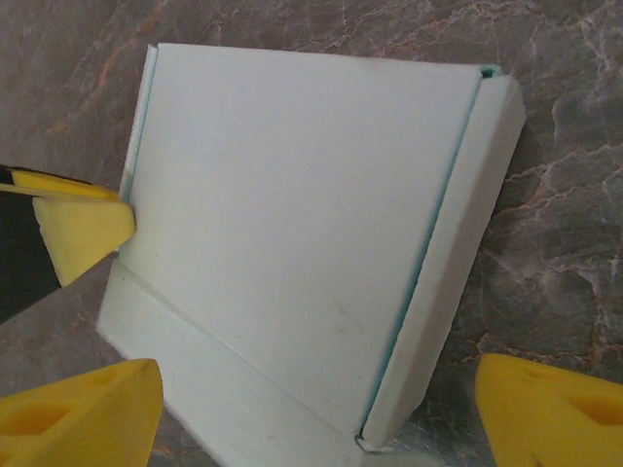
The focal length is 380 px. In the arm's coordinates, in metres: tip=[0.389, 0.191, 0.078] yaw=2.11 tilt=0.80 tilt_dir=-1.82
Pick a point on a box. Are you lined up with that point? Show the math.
Box: pixel (292, 214)
Going straight down, the gripper lands at: (350, 360)
Gap right in the image ≈ -0.020 m
Gap up in the image ≈ 0.042 m
Image right, in the arm's axes = (cos(yaw), sin(yaw)) = (cos(2.11), sin(2.11)) = (-0.513, 0.858)
Image up, in the arm's axes = (-sin(yaw), cos(yaw)) = (-0.858, -0.513)
Move = gap right × image right + gap up × image up = -0.020 × (-0.513, 0.858) + 0.042 × (-0.858, -0.513) = (-0.026, -0.039) m
Goal = tip + move = (0.389, 0.191) + (-0.026, -0.039) = (0.363, 0.152) m
Distance to move = √((-0.026)² + (-0.039)²) = 0.047 m
Lined up (within 0.02 m)? 0.047 ≥ 0.02, so no
